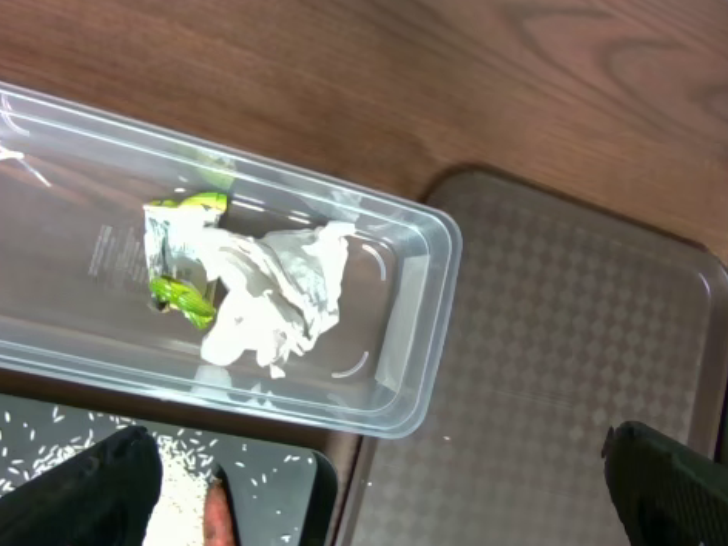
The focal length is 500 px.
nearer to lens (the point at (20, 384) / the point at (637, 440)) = The point at (637, 440)
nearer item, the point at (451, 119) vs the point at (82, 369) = The point at (82, 369)
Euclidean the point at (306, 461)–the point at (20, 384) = 19.4 centimetres
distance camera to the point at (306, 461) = 35.9 centimetres
